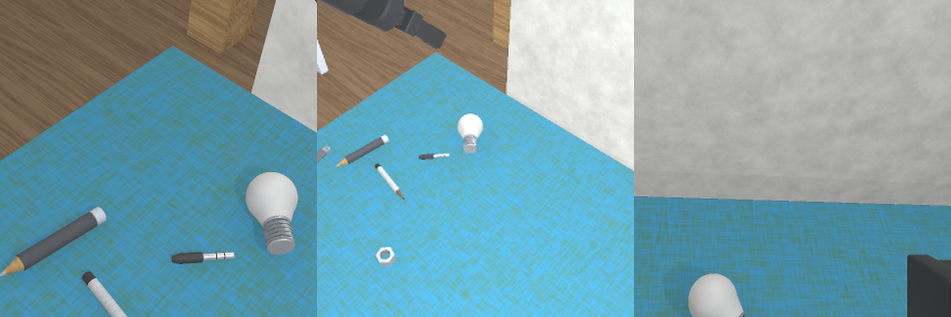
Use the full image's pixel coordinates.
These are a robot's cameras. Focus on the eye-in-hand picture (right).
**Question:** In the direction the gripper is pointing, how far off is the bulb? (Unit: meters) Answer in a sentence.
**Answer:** For the fingertips to be even with the bulb, the arm must advance 0.222m.

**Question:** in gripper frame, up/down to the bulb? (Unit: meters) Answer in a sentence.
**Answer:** In the tool frame, the up-or-down offset from the tool line to the bulb is 0.105m down.

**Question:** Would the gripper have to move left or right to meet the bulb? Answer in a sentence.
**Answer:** With respect to the fingers, the bulb is located on the left.

